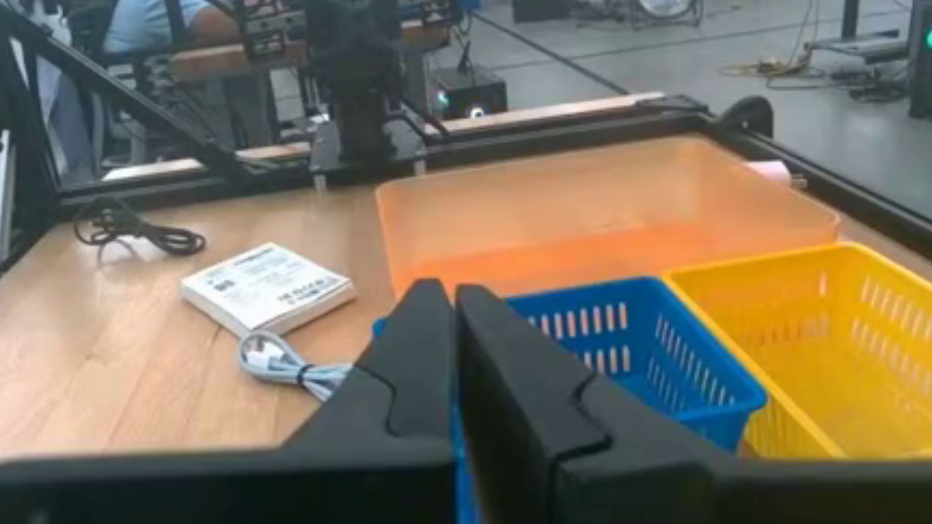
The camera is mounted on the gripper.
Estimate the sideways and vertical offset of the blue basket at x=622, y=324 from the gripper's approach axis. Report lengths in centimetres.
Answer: 10.7 centimetres right; 13.5 centimetres down
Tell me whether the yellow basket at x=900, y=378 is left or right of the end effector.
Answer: right
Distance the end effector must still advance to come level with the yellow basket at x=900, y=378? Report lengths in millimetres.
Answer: around 191 millimetres
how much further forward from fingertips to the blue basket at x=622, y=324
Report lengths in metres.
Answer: around 0.233 metres
